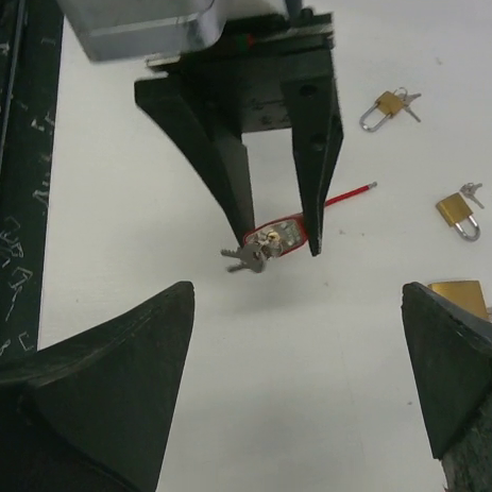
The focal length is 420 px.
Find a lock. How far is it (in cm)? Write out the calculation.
Location: (452, 207)
Opposite edges: (446, 198), (475, 240)
Size in pixels = √((475 − 446)² + (240 − 198)²) = 51 px
Physical size ≈ 5.8 cm
Distance from the camera = focal length × physical size / size in pixels = 420 × 5.8 / 51 = 47.8 cm
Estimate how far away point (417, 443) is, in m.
0.355
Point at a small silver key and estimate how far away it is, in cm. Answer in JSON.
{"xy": [469, 189], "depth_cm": 51.0}
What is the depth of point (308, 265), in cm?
39.8
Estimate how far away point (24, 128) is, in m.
0.387
